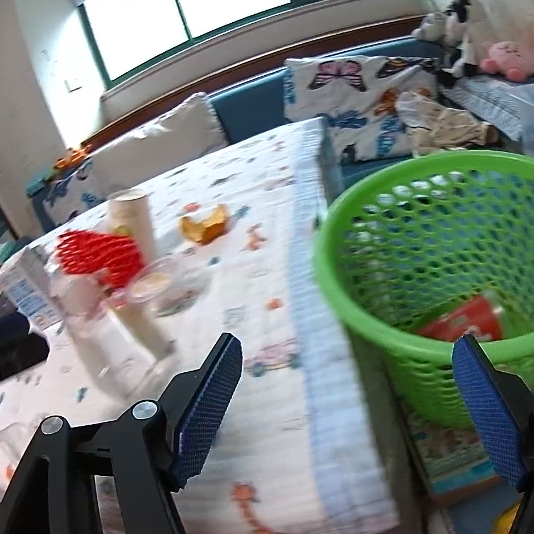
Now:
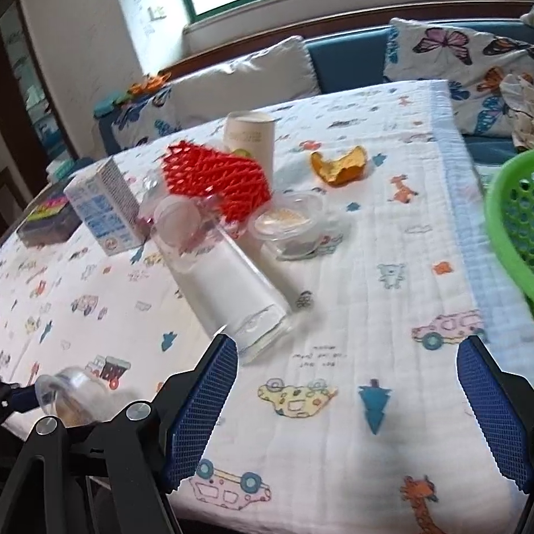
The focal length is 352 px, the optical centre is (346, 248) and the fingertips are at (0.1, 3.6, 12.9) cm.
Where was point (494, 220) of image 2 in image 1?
[320, 253]
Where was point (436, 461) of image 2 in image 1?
[256, 468]
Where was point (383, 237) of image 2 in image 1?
[232, 285]
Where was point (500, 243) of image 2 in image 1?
[321, 274]
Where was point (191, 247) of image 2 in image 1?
[93, 315]
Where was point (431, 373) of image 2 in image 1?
[255, 397]
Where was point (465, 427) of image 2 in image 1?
[280, 439]
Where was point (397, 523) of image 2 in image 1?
[231, 520]
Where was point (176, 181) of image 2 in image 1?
[69, 263]
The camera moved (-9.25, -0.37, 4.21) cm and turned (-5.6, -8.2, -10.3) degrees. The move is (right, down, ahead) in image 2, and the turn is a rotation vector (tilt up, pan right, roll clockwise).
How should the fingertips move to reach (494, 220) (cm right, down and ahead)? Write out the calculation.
Same point in image 1: (320, 253)
Lens distortion: too large to triangulate
Depth ~ 25.6 cm
Right of the camera ~ 11.5 cm
Down from the camera ~ -2.1 cm
From the fingertips = (right, down, depth) - fingertips = (11.5, -2.1, 25.6) - (0.1, 3.6, 12.9) = (11.4, -5.7, 12.7) cm
Between the fingers? no
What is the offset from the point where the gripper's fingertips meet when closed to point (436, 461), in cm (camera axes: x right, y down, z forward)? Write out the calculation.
Same point in image 1: (256, 468)
Lens distortion: too large to triangulate
Depth ~ 14.7 cm
Right of the camera ~ 4.4 cm
Down from the camera ~ 10.6 cm
From the fingertips = (right, down, depth) - fingertips = (4.4, 10.6, 14.7) - (0.1, 3.6, 12.9) = (4.3, 7.0, 1.8) cm
Between the fingers? no
